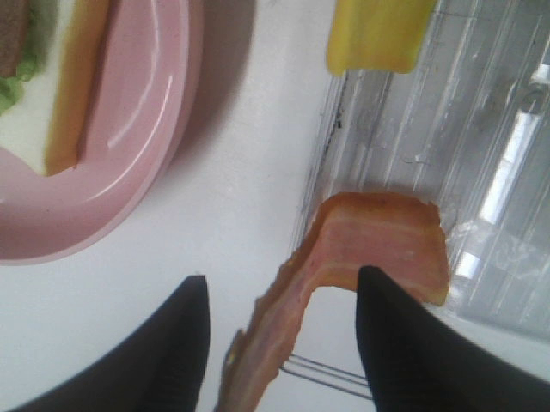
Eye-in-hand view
The direct distance between the bacon strip at (x=378, y=237) and the yellow cheese at (x=378, y=35) works out to 3.2 inches.
Between the spot at pixel (x=32, y=189) and the spot at pixel (x=140, y=34), the distance is 3.6 inches.
The 3D distance between the spot at pixel (x=212, y=150) and the spot at pixel (x=196, y=66) comes to 1.6 inches.
Relative to the camera, the yellow cheese at (x=378, y=35) sits at a depth of 4.7 inches.
The depth at the spot at pixel (x=140, y=34) is 6.6 inches.
The z-distance from the camera to the bacon strip at (x=378, y=237) is 6.7 inches.
A straight line from the spot at pixel (x=439, y=92) to the spot at pixel (x=60, y=184) would be 6.5 inches long.
